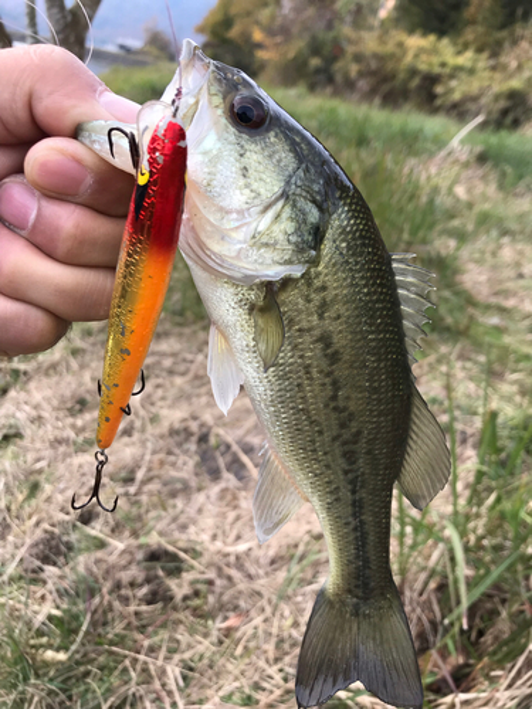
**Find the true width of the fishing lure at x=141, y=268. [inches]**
It measures about 0.6 in.

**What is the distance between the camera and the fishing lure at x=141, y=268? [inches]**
It's about 7.1 in away.

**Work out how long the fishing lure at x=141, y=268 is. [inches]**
About 4.4 in.

